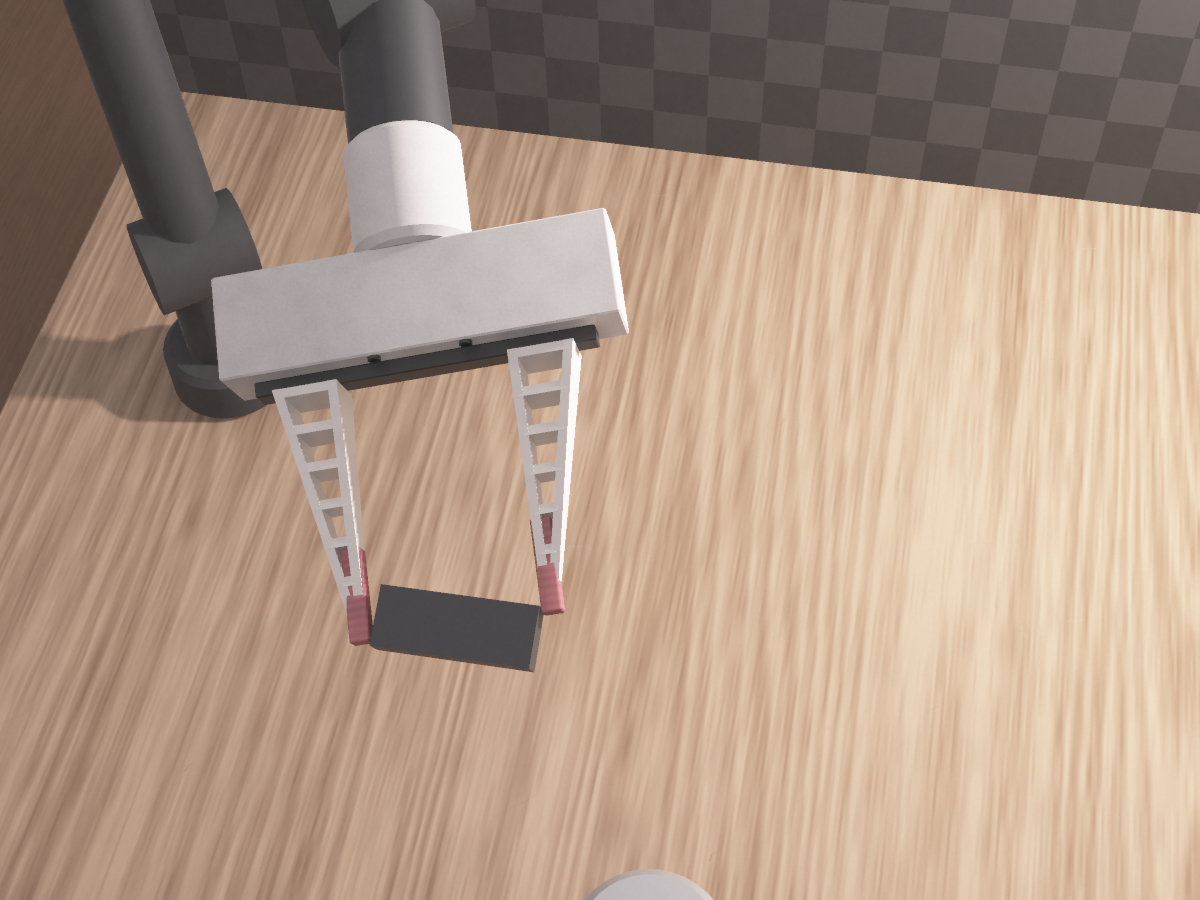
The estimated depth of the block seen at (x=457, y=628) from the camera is 0.62 m.
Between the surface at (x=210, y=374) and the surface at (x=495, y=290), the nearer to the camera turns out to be the surface at (x=495, y=290).
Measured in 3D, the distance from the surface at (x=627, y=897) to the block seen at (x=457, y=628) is 0.17 m.
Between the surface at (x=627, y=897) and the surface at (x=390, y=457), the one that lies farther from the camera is the surface at (x=390, y=457).
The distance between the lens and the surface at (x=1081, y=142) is 1.07 m.
